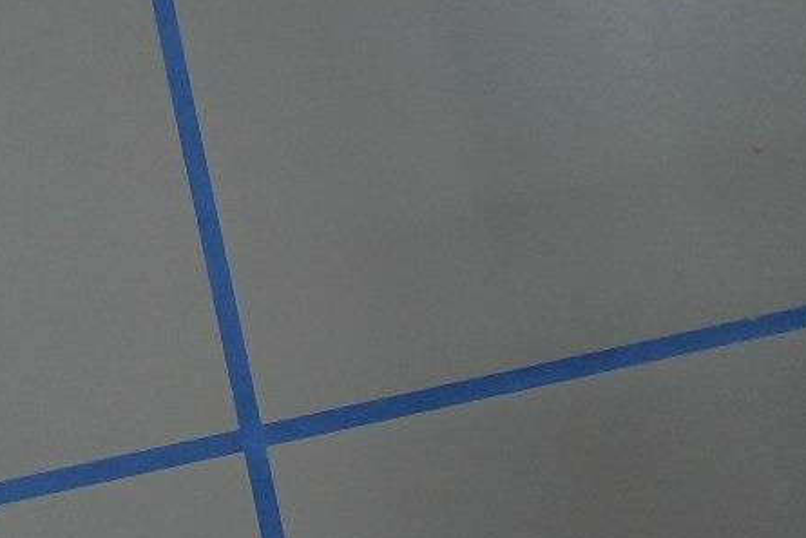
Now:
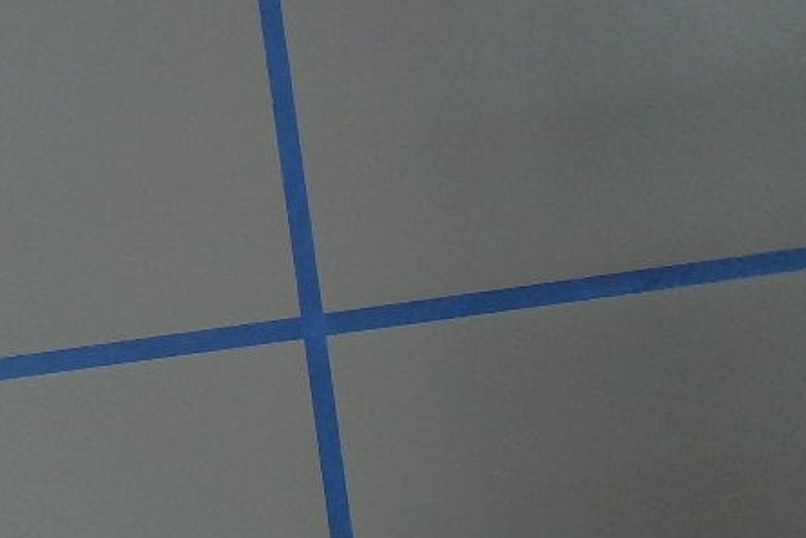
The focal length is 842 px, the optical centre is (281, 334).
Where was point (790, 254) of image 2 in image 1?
[703, 334]
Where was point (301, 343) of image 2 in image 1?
[242, 456]
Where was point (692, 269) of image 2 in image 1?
[614, 354]
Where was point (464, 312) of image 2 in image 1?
[400, 413]
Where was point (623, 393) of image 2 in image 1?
[561, 481]
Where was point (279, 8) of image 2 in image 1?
[197, 130]
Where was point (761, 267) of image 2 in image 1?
[678, 348]
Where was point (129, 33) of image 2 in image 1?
[51, 162]
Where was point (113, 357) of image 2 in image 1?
[52, 485]
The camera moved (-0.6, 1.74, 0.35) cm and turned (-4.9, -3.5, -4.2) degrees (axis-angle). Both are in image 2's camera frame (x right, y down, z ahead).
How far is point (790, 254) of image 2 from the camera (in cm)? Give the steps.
Same point in image 1: (703, 334)
Lens distortion: small
With the camera's turn undone = (703, 334) rotated by (4.9, 3.5, 4.2) degrees = (772, 295)
Parallax in y = 295 − 254 = 41 px
Pixels from centre = 295 − 334 = -39 px
Depth = (focal length × move down − pixels from centre × move ahead) / parallax = (842 × 1.74 − (-39) × 0.35) / 41 = (1465.08 − (-13.65)) / 41 = 1478.73 / 41 = 36.1 cm
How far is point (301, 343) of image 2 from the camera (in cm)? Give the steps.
Same point in image 1: (242, 456)
Lens distortion: small
With the camera's turn undone = (242, 456) rotated by (4.9, 3.5, 4.2) degrees = (287, 382)
Parallax in y = 382 − 343 = 39 px
Pixels from centre = 382 − 334 = 48 px
Depth = (focal length × move down − pixels from centre × move ahead) / parallax = (842 × 1.74 − 48 × 0.35) / 39 = (1465.08 − 16.8) / 39 = 1448.28 / 39 = 37.1 cm
